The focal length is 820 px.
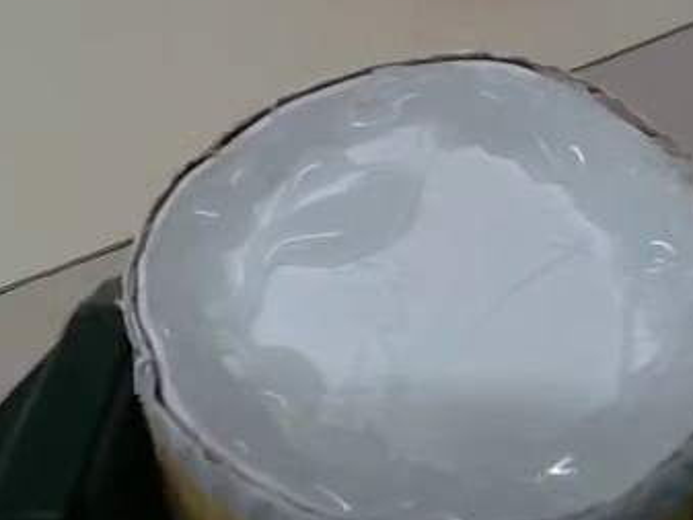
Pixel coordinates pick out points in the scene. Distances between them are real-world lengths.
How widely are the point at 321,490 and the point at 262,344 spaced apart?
14 mm

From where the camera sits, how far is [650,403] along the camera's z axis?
6.4 centimetres

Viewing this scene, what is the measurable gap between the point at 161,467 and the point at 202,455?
14mm

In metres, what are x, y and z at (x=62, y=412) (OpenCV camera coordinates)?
(-0.024, 0.013, 0.068)

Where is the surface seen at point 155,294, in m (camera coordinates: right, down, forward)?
(-0.017, 0.003, 0.071)

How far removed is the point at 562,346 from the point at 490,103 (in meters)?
0.026

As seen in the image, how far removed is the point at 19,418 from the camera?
0.068 metres

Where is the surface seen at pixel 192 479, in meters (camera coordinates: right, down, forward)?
(-0.012, 0.018, 0.066)

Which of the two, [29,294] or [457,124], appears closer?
[457,124]

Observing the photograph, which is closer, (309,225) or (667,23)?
(309,225)

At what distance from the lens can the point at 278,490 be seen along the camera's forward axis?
61 millimetres

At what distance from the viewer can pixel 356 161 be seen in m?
0.079

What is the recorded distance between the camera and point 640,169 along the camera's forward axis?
0.242 feet

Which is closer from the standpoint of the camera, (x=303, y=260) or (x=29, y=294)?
(x=303, y=260)

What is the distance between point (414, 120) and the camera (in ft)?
0.266

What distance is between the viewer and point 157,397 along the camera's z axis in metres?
0.066

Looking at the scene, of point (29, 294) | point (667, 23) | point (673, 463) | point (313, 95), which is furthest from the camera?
point (667, 23)

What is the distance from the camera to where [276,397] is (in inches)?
2.60

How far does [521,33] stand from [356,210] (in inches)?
7.34

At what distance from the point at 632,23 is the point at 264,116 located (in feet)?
0.615

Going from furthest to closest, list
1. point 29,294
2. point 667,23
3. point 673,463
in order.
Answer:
point 667,23
point 29,294
point 673,463

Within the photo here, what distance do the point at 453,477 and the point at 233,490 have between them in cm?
1.7

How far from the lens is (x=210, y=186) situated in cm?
7.8
